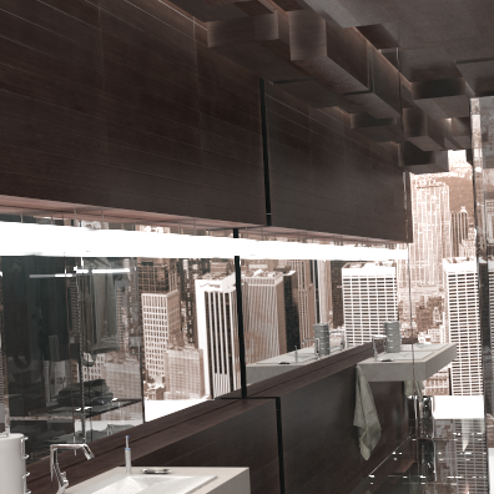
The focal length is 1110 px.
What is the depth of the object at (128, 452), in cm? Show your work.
Edge pixels: (127, 435), (128, 474)
True size ≈ 13.1 cm
Size in the image = √((128 − 127)² + (474 − 435)²) = 39 px
Depth = focal length × true size / size in the image = 1110 × 13.1 / 39 = 372.8 cm
